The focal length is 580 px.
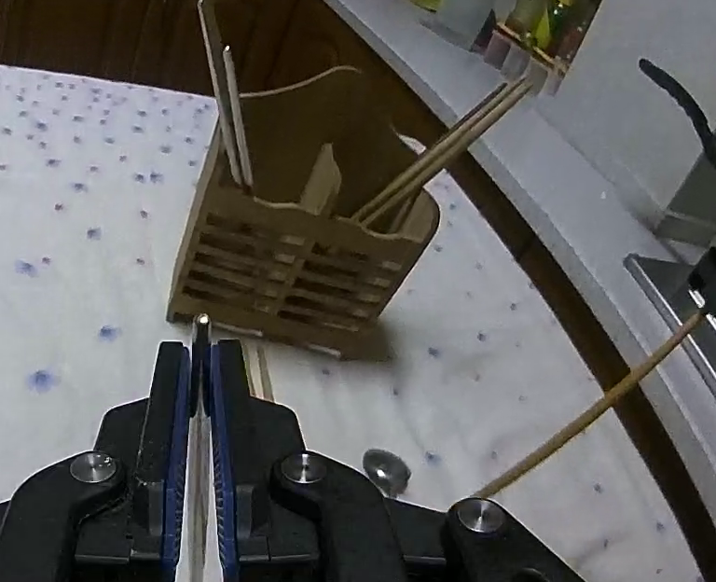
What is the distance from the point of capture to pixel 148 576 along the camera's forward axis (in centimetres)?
6.1

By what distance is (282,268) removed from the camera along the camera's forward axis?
1.173ft

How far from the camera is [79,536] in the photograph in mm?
62

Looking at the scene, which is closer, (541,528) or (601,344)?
(541,528)

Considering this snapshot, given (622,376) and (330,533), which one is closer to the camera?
(330,533)

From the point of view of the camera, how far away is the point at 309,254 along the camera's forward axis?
13.86 inches

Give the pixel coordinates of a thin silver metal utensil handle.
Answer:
(197, 494)

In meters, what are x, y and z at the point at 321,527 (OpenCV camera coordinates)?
(-0.003, 0.030, 0.070)

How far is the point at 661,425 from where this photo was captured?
531 millimetres

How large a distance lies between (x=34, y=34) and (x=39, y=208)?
3.172 ft

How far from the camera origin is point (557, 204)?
28.21 inches

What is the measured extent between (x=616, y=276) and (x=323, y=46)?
82.4 cm

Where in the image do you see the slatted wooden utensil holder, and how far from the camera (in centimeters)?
(303, 261), 35.7 centimeters

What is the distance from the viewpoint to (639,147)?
2.881 ft

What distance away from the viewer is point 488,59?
1192 millimetres

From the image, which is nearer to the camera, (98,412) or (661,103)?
(98,412)

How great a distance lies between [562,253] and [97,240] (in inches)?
19.95

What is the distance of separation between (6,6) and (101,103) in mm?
792

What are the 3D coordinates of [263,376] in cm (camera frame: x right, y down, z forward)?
(-6.1, 5.7, 37.9)
